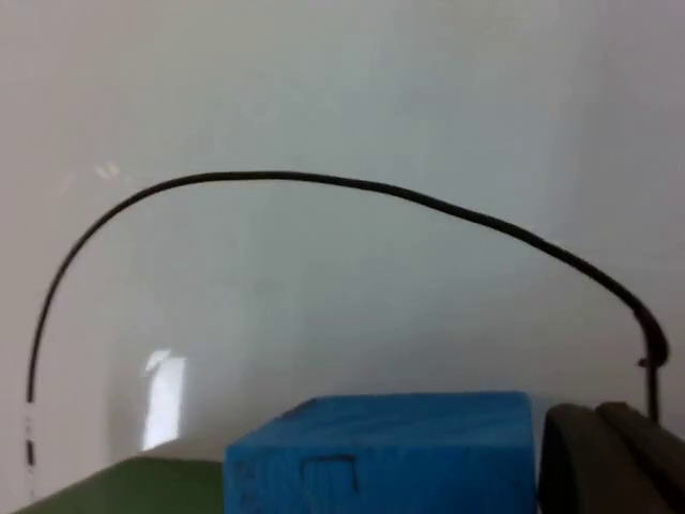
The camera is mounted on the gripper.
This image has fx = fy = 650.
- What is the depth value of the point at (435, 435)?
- 10.3 centimeters
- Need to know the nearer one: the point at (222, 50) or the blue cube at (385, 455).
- The blue cube at (385, 455)
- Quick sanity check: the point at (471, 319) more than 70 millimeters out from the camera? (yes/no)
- Yes
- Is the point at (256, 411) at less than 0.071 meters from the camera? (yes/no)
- No
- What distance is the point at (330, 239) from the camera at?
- 15.8 centimeters
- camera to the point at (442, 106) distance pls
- 15.2 centimeters
